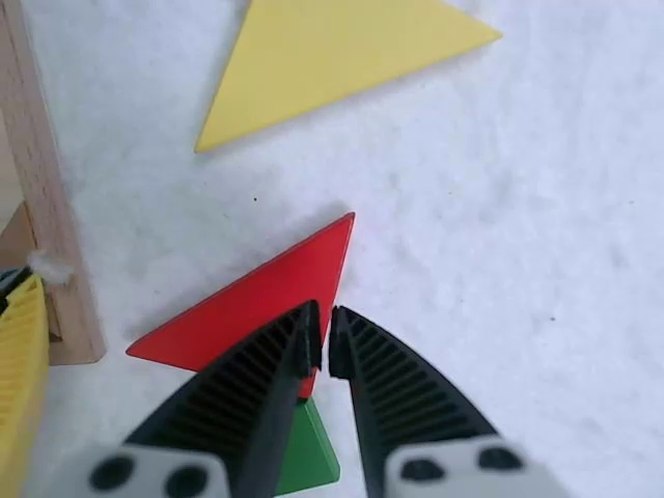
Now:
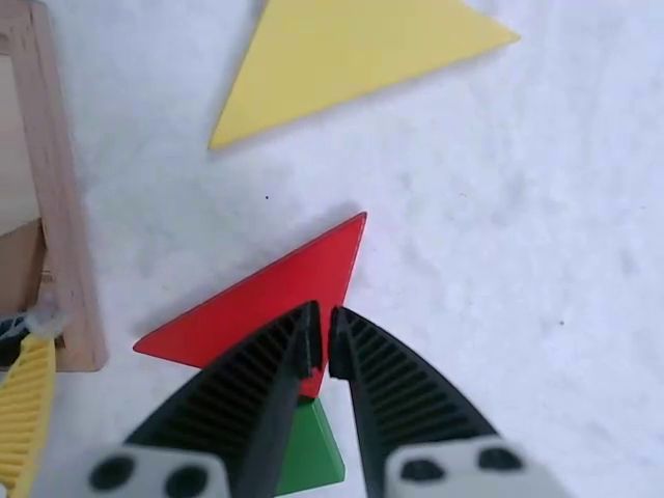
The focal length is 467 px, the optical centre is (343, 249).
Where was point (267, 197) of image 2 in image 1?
[255, 199]
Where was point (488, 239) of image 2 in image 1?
[476, 237]
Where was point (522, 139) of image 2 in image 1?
[508, 137]
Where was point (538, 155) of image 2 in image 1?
[525, 152]
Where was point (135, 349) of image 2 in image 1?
[128, 353]
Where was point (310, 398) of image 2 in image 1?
[304, 399]
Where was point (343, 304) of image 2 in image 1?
[336, 304]
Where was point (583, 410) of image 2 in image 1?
[576, 406]
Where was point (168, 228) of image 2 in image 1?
[158, 232]
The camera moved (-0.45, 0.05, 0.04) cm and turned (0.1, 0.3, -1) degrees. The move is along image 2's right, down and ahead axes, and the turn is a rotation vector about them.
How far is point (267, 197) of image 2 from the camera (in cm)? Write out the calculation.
In image 1: (255, 199)
Lens distortion: small
Corrected for the turn = (255, 199) rotated by (-0.1, -0.3, 1) degrees = (253, 198)
Disparity in x = 253 - 267 = -14 px
Pixels from centre = 253 - 343 = -90 px
Depth = (focal length * move right - pixels from centre * move ahead) / disparity = (467 * (-0.45) - (-90) * 0.04) / (-14) = (-210.15 - (-3.6)) / (-14) = -206.55 / (-14) = 14.8 cm
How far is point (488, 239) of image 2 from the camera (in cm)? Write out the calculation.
In image 1: (476, 237)
Lens distortion: small
Corrected for the turn = (476, 237) rotated by (-0.1, -0.3, 1) degrees = (474, 240)
Disparity in x = 474 - 488 = -14 px
Pixels from centre = 474 - 343 = 131 px
Depth = (focal length * move right - pixels from centre * move ahead) / disparity = (467 * (-0.45) - 131 * 0.04) / (-14) = (-210.15 - 5.24) / (-14) = -215.39 / (-14) = 15.4 cm
